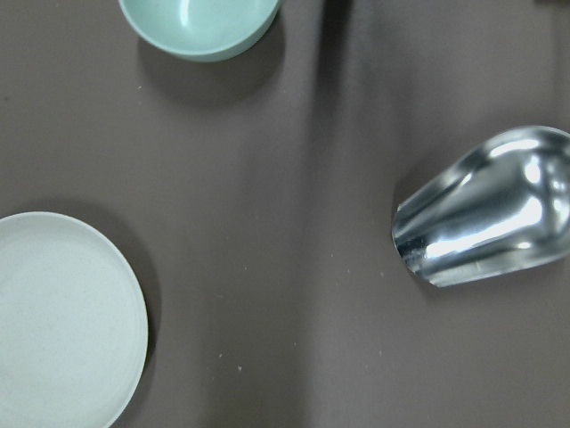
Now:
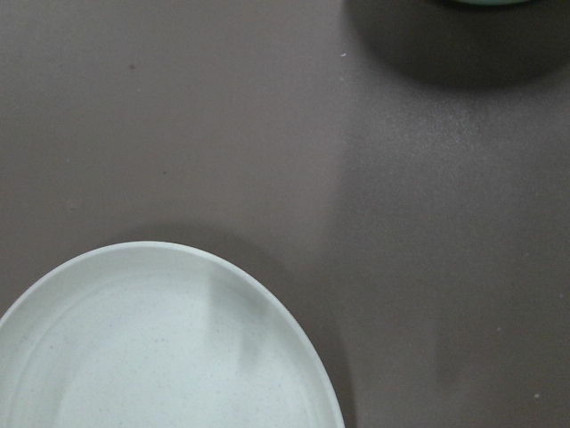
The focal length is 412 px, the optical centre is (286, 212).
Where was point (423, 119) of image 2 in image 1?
[187, 128]
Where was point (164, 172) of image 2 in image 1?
[38, 167]
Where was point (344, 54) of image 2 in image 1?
[140, 87]
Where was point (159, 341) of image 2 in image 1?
[46, 270]
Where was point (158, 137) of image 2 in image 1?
[31, 145]
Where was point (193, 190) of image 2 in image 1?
[58, 178]
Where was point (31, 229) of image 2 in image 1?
out of view
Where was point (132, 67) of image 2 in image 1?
[8, 97]
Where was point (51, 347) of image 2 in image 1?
out of view
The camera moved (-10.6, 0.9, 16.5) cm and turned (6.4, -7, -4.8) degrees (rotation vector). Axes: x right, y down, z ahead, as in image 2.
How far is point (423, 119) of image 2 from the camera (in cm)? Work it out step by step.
Same point in image 1: (187, 128)
Lens distortion: small
Corrected for the turn = (187, 128) rotated by (-6.4, 7, 4.8) degrees = (245, 171)
Shift in x = 245 - 423 = -178 px
Pixels from centre = 245 - 286 = -41 px
Depth = (focal length * move right - pixels from centre * move ahead) / shift = (412 * (-10.6) - (-41) * 16.5) / (-178) = (-4367.2 - (-676.5)) / (-178) = -3690.7 / (-178) = 20.7 cm
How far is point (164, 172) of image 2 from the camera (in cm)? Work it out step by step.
Same point in image 1: (38, 167)
Lens distortion: small
Corrected for the turn = (38, 167) rotated by (-6.4, 7, 4.8) degrees = (106, 197)
Shift in x = 106 - 164 = -58 px
Pixels from centre = 106 - 286 = -180 px
Depth = (focal length * move right - pixels from centre * move ahead) / shift = (412 * (-10.6) - (-180) * 16.5) / (-58) = (-4367.2 - (-2970)) / (-58) = -1397.2 / (-58) = 24.1 cm
